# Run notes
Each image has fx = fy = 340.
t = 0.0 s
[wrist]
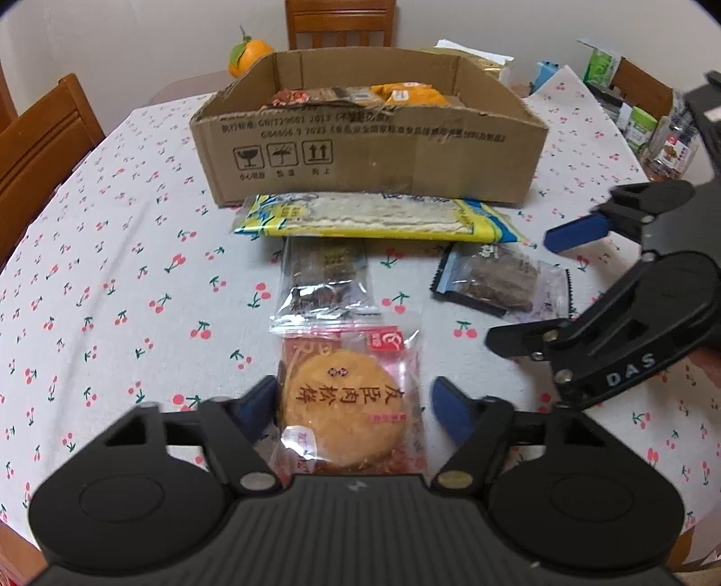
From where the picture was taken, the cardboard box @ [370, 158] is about 217 mm away.
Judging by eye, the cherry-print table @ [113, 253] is 223 mm from the camera.
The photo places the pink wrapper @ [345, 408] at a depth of 133 mm.
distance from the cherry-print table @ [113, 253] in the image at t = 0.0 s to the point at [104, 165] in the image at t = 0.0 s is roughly 213 mm
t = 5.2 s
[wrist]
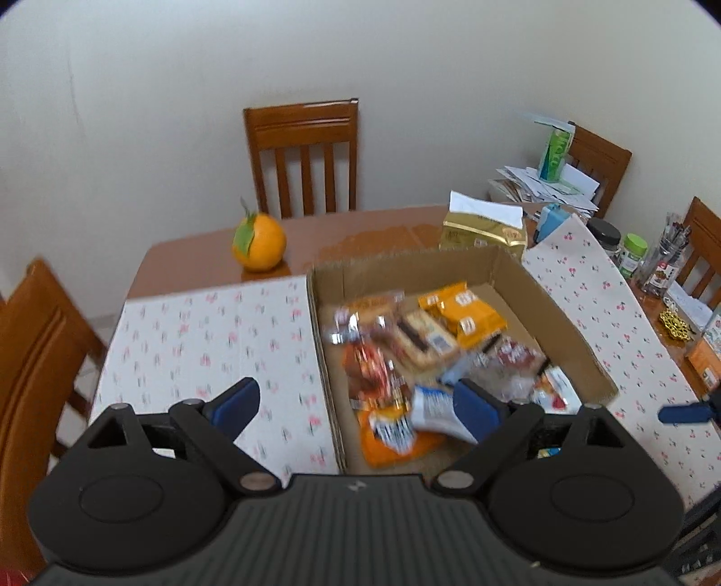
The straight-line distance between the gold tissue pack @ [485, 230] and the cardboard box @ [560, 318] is 202 mm.
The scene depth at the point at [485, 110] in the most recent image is 1147 mm.
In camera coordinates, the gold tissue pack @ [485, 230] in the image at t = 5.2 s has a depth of 469 mm.
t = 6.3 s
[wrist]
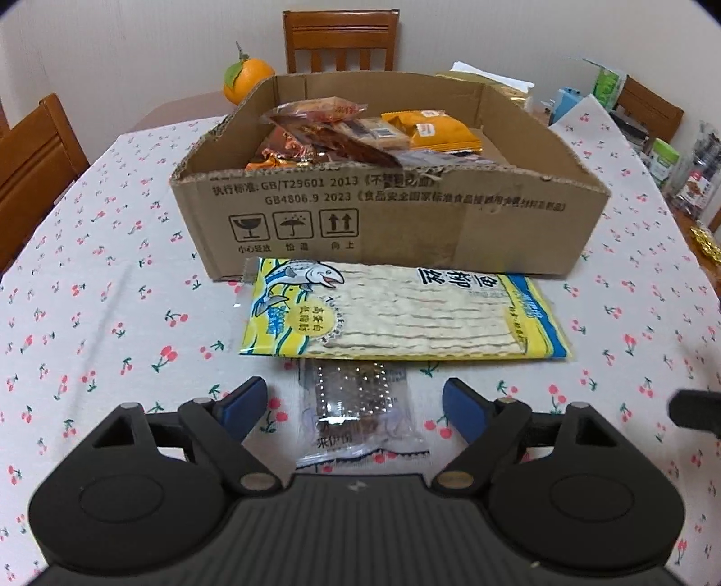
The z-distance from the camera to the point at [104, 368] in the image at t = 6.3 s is 163 mm.
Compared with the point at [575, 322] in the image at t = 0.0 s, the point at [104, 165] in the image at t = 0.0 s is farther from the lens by 199 mm.
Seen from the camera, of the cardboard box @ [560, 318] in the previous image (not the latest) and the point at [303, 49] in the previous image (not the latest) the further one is the point at [303, 49] in the previous image (not the latest).
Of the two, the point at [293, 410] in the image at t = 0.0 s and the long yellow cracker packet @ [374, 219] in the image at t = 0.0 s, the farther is the long yellow cracker packet @ [374, 219] in the image at t = 0.0 s.
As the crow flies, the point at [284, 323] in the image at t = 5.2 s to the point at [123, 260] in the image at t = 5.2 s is 1251 mm.
